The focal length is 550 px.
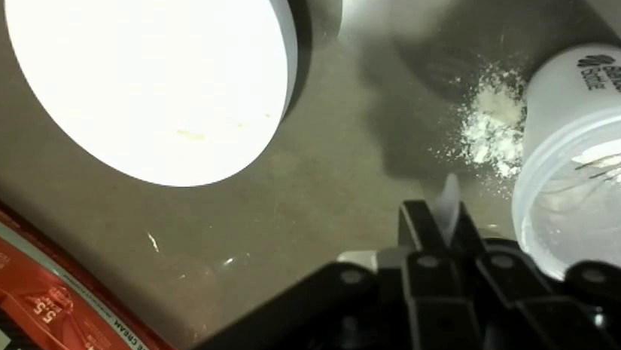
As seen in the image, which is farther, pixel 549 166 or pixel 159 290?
pixel 159 290

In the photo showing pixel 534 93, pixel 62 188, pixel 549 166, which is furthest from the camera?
pixel 62 188

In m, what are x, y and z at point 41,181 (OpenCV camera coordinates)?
(-0.220, 0.005, 0.466)

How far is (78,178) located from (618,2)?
399 millimetres

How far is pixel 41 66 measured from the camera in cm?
32.3

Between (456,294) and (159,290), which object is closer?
(456,294)

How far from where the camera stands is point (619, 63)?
0.264 m

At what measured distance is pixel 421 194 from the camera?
0.378 m

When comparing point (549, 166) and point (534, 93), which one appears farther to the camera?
point (534, 93)

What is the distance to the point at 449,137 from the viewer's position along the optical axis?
1.159ft

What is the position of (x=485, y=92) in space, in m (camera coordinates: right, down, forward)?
(0.107, -0.050, 0.334)

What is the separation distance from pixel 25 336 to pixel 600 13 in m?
0.443

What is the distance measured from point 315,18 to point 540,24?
5.18 inches

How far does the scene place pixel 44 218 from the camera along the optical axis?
0.484 m

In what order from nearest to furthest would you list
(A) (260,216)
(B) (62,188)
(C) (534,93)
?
(C) (534,93)
(A) (260,216)
(B) (62,188)

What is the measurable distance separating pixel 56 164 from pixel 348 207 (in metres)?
0.239

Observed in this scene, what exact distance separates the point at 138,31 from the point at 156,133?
0.197ft

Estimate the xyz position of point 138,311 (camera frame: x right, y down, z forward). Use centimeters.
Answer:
(-15.6, 12.4, 50.7)

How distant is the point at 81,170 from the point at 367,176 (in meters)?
0.231

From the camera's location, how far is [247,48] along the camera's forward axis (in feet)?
0.967

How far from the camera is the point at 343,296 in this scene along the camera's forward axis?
4.42 inches

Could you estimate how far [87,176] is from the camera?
45.0 centimetres

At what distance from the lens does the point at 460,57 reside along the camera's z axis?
1.077 ft
